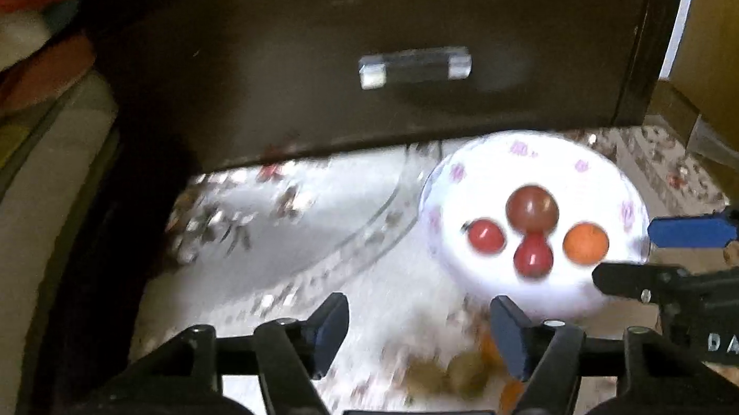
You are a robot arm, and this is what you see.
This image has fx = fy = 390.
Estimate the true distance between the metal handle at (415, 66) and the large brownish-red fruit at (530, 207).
I get 14 cm.
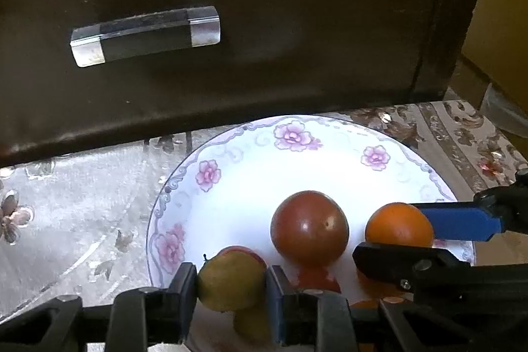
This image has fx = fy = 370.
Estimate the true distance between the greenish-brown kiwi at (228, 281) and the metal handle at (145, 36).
I get 15 cm.
